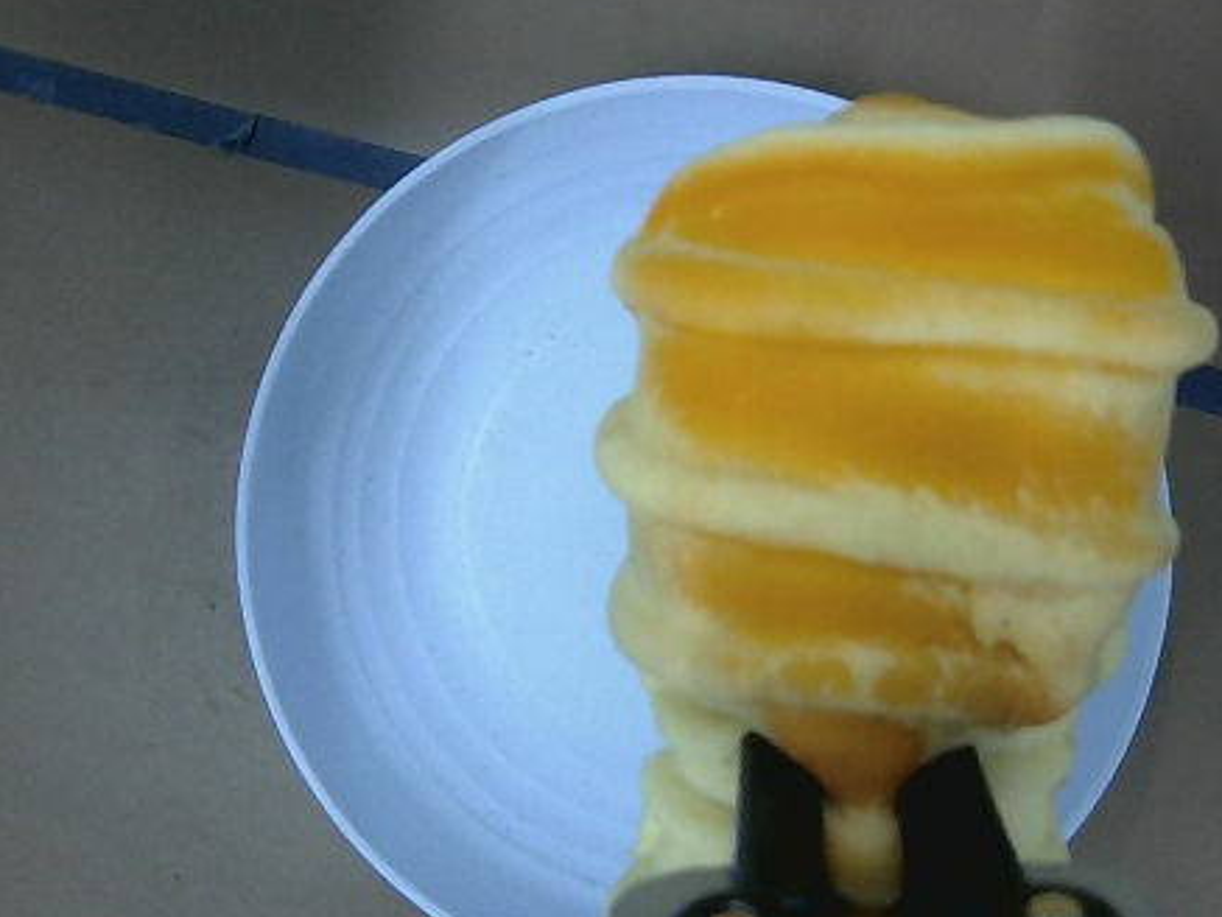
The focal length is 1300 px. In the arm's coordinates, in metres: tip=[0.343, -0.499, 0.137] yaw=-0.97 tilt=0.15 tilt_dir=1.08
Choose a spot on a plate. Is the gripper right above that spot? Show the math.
Plate: at (432, 532)
Where the gripper would land: (853, 812)
Offset right in the picture ≈ -0.098 m
Offset up in the picture ≈ 0.020 m
Picture right, in the arm's axes = (cos(yaw), sin(yaw)) = (cos(-0.97), sin(-0.97)) = (0.565, -0.825)
Picture up, in the arm's axes = (-sin(yaw), cos(yaw)) = (0.825, 0.565)
Move = offset right × picture right + offset up × picture up = -0.098 × (0.565, -0.825) + 0.020 × (0.825, 0.565) = (-0.039, 0.092) m
Goal = tip + move = (0.343, -0.499) + (-0.039, 0.092) = (0.304, -0.407) m
Distance to move = √((-0.039)² + 0.092²) = 0.100 m
Lined up (within 0.02 m)? 0.100 ≥ 0.02, so no
